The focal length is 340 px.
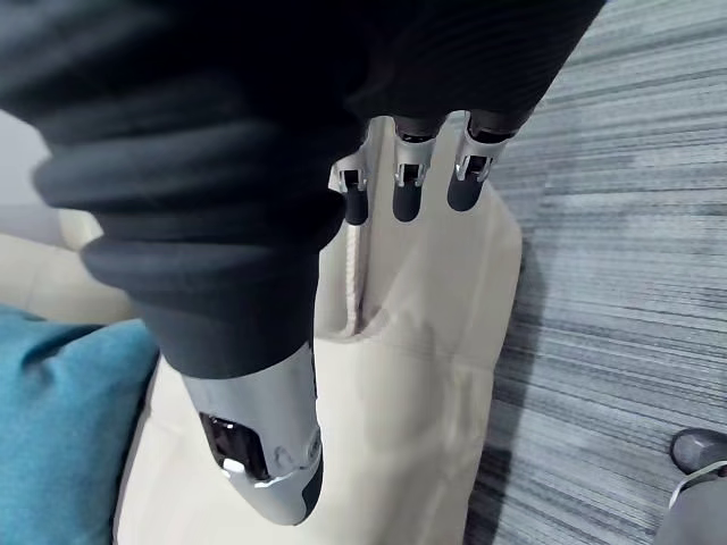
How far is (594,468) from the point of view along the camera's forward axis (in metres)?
0.505

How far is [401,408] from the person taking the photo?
0.365 meters

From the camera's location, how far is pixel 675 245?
20.18 inches

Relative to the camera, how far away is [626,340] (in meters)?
0.520

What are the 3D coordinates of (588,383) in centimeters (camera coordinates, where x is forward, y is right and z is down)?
(53.2, 36.4, 15.1)

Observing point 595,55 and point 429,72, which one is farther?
point 595,55

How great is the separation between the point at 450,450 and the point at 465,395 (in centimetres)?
7.6

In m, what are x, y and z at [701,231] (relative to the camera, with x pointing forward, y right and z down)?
(0.500, 0.513, -0.081)

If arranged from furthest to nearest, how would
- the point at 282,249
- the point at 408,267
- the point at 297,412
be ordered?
the point at 408,267
the point at 297,412
the point at 282,249

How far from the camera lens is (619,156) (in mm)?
581

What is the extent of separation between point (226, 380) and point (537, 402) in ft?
2.022

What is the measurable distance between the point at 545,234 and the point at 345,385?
1.609ft

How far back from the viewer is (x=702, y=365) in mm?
465

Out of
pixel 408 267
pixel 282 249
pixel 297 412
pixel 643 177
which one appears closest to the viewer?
pixel 282 249

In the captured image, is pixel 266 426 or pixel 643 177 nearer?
pixel 266 426

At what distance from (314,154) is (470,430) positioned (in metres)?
0.553

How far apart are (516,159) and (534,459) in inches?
21.51

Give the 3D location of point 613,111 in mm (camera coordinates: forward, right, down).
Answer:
(603, 459, -309)

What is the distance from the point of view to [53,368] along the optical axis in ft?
1.603

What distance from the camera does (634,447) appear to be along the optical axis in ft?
1.594

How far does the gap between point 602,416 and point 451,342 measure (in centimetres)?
28.6

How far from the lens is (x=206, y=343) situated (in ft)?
0.210

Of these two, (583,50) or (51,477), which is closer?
(51,477)
